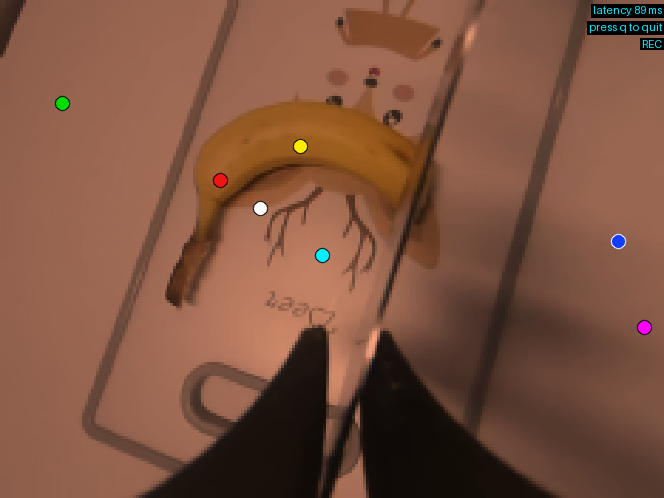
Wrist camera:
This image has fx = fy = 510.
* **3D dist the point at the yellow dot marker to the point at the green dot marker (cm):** 18.5
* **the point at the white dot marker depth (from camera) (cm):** 31.8
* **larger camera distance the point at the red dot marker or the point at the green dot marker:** point at the green dot marker
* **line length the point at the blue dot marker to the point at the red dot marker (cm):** 22.7
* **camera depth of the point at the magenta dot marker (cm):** 27.7
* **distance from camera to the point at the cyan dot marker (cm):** 30.8
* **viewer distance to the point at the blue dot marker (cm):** 28.4
